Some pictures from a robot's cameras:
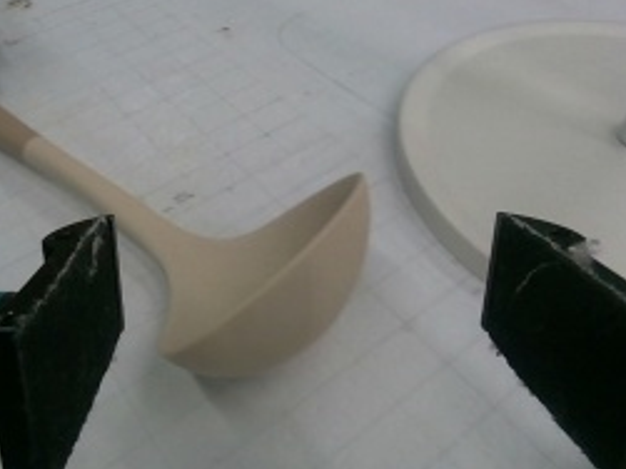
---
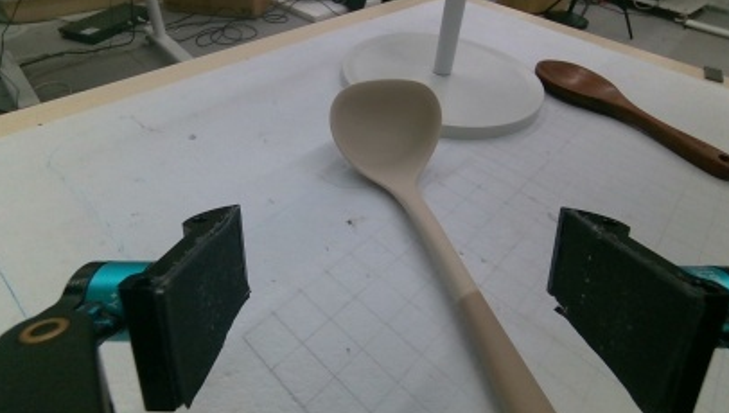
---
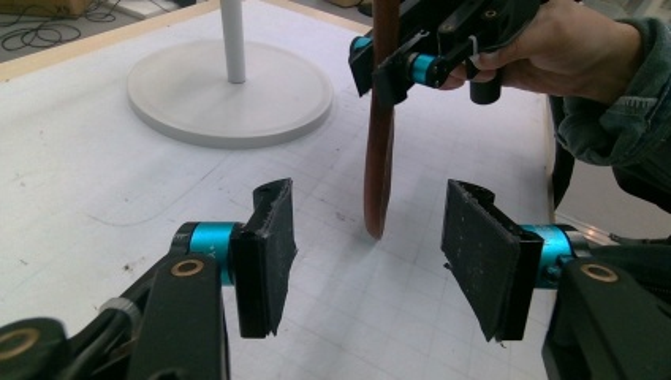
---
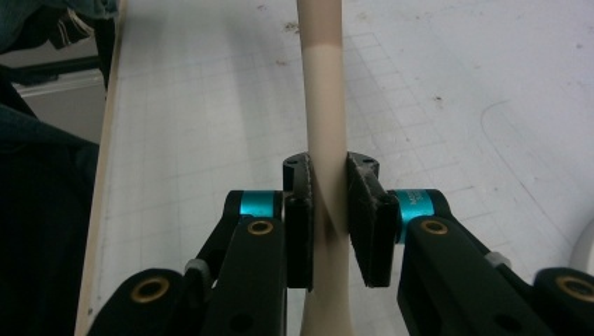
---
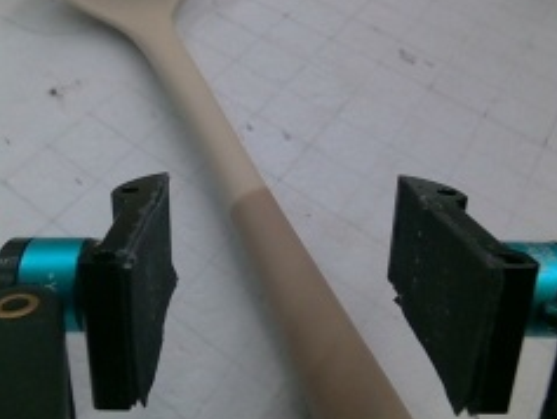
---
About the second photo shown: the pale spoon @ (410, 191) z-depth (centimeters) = 27.8
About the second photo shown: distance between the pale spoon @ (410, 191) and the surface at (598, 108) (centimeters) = 24.8
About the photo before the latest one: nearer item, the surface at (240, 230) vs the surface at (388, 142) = surface at (240, 230)
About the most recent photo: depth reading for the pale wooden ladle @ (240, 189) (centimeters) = 15.5
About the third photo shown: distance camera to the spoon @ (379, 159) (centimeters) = 19.9
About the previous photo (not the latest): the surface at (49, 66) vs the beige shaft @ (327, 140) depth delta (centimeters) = 113.6
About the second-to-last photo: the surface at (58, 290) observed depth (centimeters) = 20.4
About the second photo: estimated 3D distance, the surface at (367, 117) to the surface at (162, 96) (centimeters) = 20.4
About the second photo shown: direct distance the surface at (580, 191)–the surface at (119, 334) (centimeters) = 32.0
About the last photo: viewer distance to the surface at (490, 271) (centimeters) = 7.4
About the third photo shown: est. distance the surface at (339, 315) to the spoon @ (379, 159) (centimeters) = 9.8
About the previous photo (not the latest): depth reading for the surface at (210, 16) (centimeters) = 32.2
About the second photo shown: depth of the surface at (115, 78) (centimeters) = 154.5
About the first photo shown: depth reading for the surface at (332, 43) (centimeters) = 32.4
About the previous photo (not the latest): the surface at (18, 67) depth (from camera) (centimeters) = 123.1
